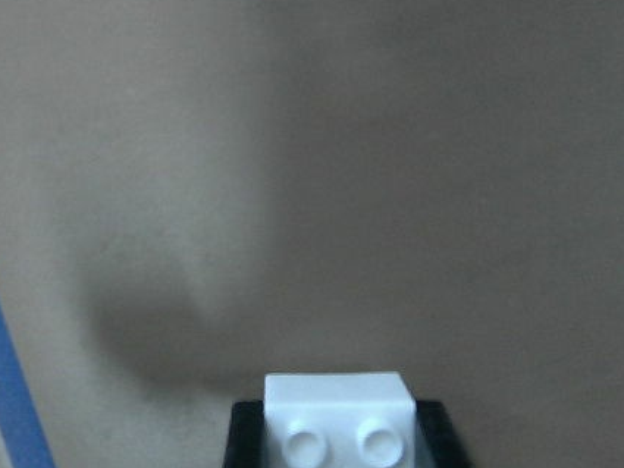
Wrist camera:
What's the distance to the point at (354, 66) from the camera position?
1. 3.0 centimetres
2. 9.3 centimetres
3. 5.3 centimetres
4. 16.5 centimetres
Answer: 4
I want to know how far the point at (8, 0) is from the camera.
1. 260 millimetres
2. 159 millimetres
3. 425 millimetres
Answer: 2
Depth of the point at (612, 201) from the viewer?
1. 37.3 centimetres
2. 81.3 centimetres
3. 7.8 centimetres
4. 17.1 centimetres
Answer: 4
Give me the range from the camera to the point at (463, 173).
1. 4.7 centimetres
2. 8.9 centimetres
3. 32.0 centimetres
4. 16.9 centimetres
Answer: 4
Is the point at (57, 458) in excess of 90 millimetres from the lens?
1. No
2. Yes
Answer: 2
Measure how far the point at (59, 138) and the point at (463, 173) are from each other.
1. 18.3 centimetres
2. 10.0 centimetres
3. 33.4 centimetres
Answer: 2
